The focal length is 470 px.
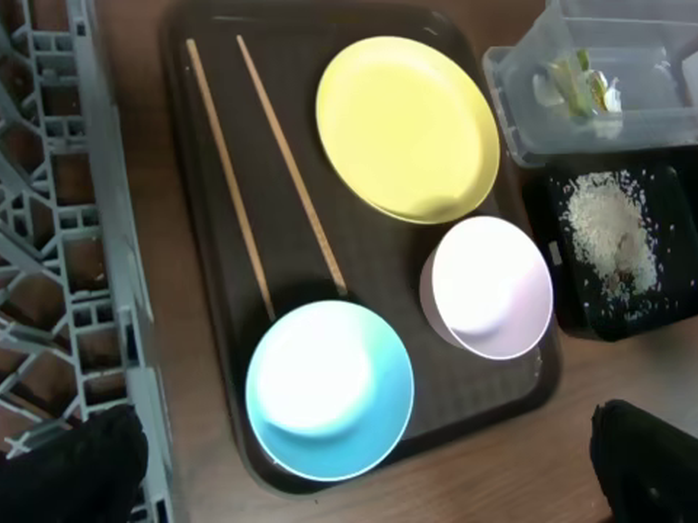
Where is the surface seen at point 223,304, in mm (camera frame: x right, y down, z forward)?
(-94, 32, 355)

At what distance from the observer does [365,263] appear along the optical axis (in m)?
0.402

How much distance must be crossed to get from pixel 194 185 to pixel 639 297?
1.549 feet

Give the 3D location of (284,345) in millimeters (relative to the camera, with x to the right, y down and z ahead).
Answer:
(-48, 62, 351)

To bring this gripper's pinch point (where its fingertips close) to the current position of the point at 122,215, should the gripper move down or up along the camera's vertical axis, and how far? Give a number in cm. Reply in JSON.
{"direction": "up", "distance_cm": 6.0}

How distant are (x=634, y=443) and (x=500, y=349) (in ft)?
1.102

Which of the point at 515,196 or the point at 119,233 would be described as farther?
the point at 515,196

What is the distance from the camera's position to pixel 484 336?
420 mm

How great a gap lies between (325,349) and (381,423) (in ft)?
0.229

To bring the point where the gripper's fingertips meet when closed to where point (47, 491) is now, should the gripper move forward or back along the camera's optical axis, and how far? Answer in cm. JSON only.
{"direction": "back", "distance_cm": 2.4}

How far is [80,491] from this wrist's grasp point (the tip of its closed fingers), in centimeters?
4.9

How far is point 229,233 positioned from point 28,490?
12.21 inches

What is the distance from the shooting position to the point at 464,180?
45.3cm

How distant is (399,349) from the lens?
13.66 inches

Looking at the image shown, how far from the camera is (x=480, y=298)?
431 millimetres

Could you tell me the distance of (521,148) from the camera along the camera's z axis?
0.489m

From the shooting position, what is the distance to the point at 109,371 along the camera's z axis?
314 mm

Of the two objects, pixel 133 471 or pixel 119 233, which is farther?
pixel 119 233

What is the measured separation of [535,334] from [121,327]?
31.7cm

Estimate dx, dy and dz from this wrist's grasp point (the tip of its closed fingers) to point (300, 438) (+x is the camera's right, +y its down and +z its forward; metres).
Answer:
(-0.038, 0.097, 0.255)

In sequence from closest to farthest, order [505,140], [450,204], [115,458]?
[115,458], [450,204], [505,140]

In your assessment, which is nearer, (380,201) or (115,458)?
(115,458)

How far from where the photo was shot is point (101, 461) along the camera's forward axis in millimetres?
84

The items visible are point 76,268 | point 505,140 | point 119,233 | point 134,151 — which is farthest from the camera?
point 505,140

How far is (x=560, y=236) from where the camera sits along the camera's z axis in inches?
17.71

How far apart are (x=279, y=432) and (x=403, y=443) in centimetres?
10.3

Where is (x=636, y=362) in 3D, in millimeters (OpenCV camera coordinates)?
(301, 106, 483)
